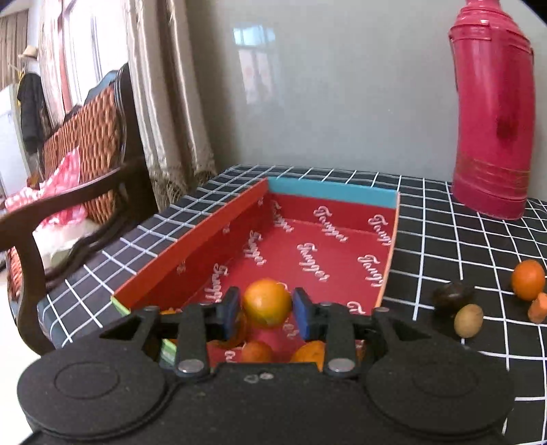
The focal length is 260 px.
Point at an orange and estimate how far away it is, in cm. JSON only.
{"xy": [267, 305], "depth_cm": 13.5}
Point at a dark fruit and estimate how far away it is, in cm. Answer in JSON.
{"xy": [452, 296], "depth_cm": 15.5}
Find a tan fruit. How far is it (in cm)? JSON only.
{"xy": [468, 320], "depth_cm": 13.7}
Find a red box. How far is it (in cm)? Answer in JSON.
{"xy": [191, 253], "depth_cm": 22.8}
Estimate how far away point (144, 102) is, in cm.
52.0
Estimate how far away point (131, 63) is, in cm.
47.6
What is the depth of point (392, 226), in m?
0.267
